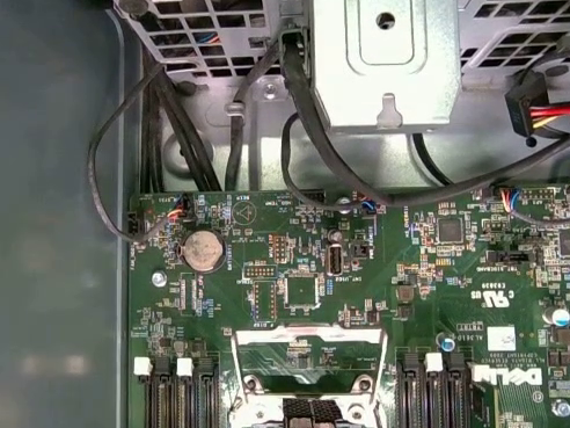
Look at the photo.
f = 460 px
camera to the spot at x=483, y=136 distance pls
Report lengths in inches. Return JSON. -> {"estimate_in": 9.7}
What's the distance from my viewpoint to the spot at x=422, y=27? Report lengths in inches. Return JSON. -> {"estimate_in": 6.1}
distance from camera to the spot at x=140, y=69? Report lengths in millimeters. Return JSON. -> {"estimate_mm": 242}
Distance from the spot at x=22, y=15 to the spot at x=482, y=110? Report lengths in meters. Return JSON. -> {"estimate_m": 0.217}
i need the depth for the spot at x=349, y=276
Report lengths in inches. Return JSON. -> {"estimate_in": 9.0}
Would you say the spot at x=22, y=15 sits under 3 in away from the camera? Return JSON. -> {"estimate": false}
